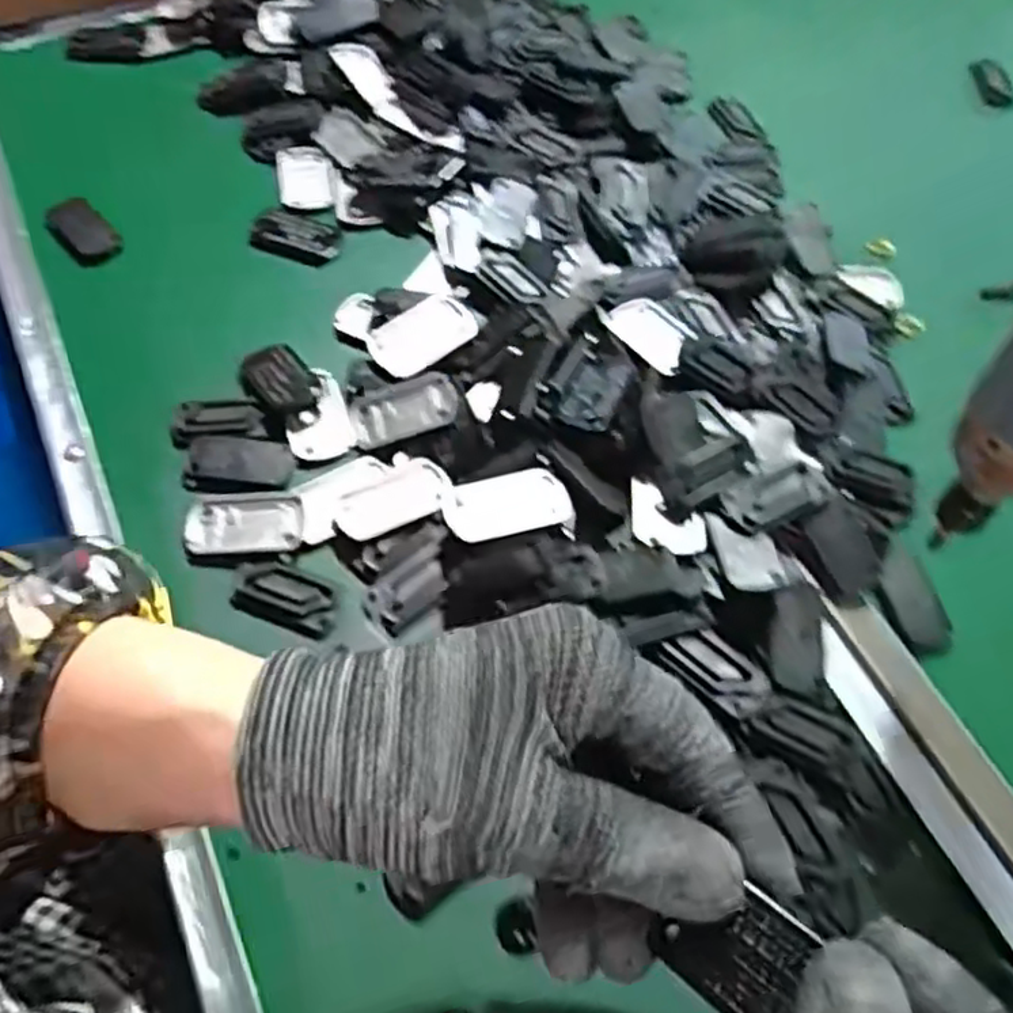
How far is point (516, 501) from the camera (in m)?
0.37
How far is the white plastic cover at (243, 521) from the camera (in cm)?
38.1
